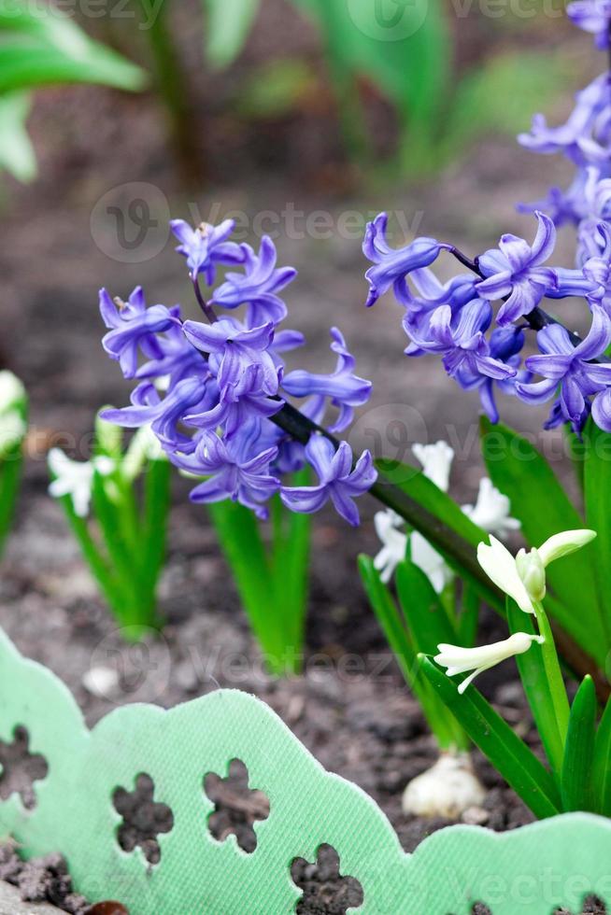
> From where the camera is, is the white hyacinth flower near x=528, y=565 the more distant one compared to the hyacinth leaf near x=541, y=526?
No.
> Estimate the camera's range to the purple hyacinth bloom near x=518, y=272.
55.0 cm.
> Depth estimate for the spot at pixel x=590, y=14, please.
67.2 cm.
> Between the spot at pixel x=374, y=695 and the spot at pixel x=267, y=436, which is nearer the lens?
The spot at pixel x=267, y=436.
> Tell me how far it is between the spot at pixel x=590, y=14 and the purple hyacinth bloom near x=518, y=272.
17.4 cm.
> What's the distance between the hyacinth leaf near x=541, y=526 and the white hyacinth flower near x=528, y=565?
10.3 cm.
